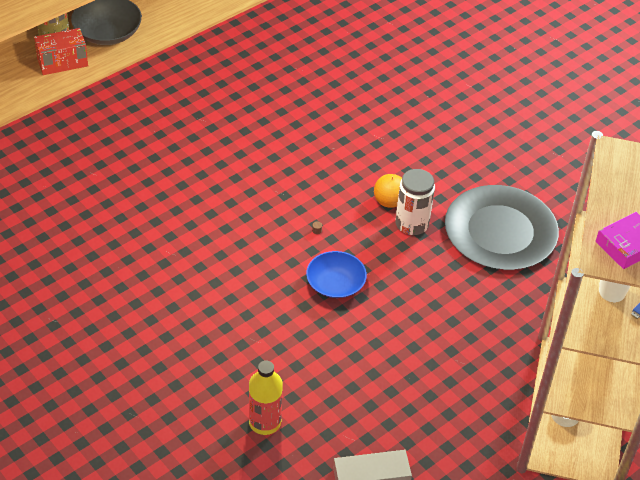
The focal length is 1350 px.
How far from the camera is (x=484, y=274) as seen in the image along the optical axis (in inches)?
116.88

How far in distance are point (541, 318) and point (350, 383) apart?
45.2 centimetres

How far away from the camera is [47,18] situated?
3.096 meters

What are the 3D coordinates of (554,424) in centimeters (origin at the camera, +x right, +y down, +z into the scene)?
(47.1, 37.1, 270.6)

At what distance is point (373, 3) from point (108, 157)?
0.880m

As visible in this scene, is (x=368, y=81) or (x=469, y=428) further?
(x=368, y=81)

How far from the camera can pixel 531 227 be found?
3.062m

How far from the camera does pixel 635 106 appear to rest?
3.353m

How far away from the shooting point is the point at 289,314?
2.872 metres

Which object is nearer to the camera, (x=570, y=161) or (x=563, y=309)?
(x=563, y=309)

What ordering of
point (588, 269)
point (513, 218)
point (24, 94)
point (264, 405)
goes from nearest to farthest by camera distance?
1. point (588, 269)
2. point (264, 405)
3. point (513, 218)
4. point (24, 94)

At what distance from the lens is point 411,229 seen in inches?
118.74

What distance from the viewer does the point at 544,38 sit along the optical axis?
11.527ft

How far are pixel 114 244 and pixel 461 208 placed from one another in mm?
790

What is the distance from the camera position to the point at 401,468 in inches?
101.93

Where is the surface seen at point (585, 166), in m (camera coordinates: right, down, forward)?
(0.486, -0.134, 2.463)

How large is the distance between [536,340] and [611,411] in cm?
38.4
